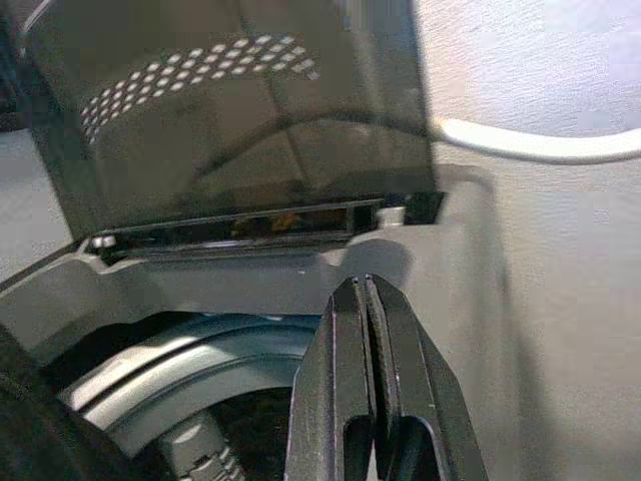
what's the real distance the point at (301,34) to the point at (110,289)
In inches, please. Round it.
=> 13 inches.
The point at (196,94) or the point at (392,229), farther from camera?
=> The point at (196,94).
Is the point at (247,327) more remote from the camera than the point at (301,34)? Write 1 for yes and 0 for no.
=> 1
